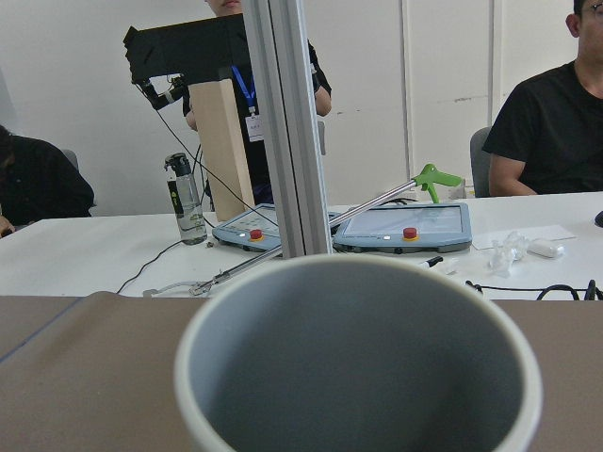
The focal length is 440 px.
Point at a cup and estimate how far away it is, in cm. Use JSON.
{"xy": [334, 353], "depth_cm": 15.5}
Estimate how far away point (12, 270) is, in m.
1.160
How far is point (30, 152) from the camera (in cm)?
205.3
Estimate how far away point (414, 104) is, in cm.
230.8
